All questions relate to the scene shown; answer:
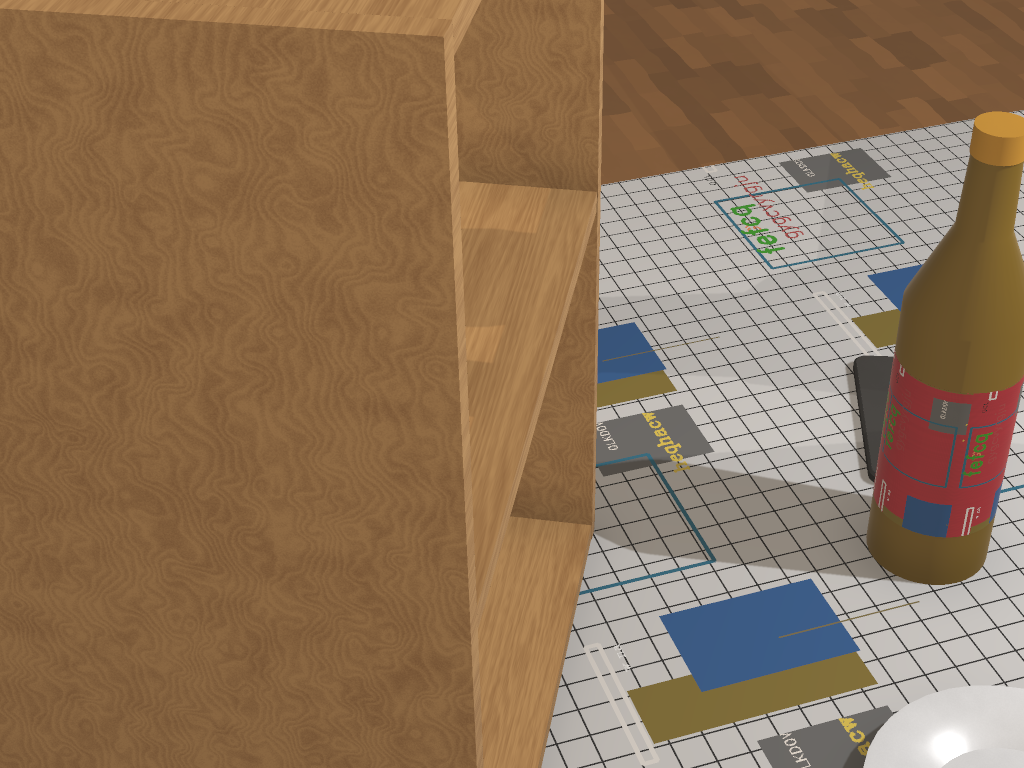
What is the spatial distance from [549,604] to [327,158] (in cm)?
52.5

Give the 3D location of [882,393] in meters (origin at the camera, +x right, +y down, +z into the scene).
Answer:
(0.266, 0.007, 1.153)

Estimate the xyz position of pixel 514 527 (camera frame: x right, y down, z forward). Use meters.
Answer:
(0.002, 0.093, 1.037)

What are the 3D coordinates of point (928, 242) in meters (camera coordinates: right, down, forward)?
(0.346, -0.117, 1.332)

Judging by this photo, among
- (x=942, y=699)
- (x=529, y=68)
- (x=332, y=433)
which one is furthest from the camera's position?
(x=942, y=699)

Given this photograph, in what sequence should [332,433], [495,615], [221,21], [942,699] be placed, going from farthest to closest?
[495,615] → [942,699] → [332,433] → [221,21]

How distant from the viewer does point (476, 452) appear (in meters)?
0.708

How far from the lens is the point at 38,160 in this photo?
0.525m

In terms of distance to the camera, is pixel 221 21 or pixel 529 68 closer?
pixel 221 21

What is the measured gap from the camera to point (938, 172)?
4.679 feet

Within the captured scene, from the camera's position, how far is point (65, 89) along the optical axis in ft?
1.664

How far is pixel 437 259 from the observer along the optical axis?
1.703 feet

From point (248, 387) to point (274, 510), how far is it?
0.187ft

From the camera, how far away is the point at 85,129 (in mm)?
515

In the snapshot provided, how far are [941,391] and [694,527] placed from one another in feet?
0.668

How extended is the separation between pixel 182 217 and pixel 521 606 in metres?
0.503

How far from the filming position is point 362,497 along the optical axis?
0.587 meters

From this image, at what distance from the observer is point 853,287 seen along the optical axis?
127.9 centimetres

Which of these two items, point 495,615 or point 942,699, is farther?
point 495,615

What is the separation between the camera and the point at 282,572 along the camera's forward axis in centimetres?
61.8

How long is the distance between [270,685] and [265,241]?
0.216m

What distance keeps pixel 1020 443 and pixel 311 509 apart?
67.5 cm
